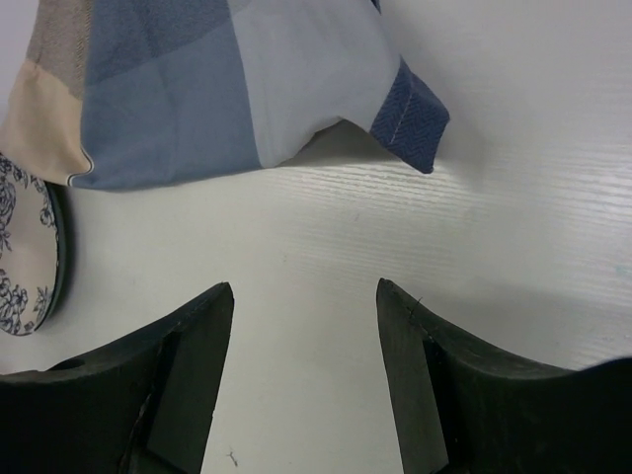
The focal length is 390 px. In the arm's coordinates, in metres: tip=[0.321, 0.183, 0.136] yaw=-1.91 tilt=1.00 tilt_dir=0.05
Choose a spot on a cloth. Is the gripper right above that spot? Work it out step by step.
Cloth: at (136, 94)
Spot straight below the gripper: (396, 273)
Gap right in the picture ≈ -0.223 m
Gap up in the picture ≈ 0.151 m
Picture right, in the arm's axes = (cos(yaw), sin(yaw)) = (cos(-1.91), sin(-1.91)) = (-0.333, -0.943)
Picture up, in the arm's axes = (-sin(yaw), cos(yaw)) = (0.943, -0.333)
Move = gap right × picture right + gap up × picture up = -0.223 × (-0.333, -0.943) + 0.151 × (0.943, -0.333) = (0.217, 0.160) m
Target = tip + move = (0.321, 0.183) + (0.217, 0.160) = (0.538, 0.343) m
Distance to move = √(0.217² + 0.160²) = 0.270 m
Lined up (within 0.02 m)? 0.270 ≥ 0.02, so no
